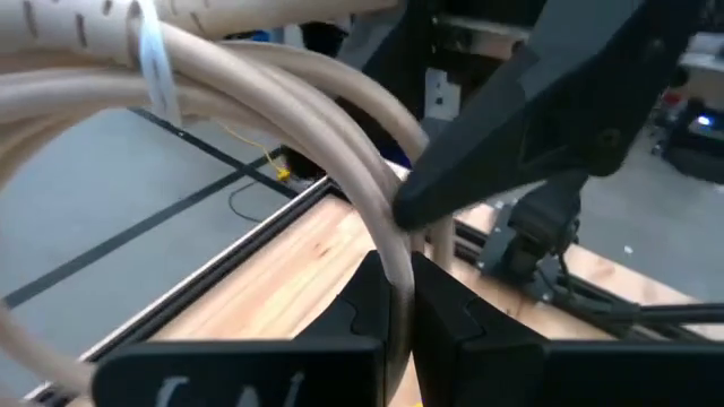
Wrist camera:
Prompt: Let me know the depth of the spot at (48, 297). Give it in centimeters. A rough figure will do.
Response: 136

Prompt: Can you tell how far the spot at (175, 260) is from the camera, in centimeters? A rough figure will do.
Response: 158

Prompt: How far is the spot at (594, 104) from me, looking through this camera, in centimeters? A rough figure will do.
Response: 10

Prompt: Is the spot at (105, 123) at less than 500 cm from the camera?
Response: Yes.

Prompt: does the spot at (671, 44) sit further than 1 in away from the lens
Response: Yes.

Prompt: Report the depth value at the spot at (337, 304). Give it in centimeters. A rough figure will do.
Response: 7

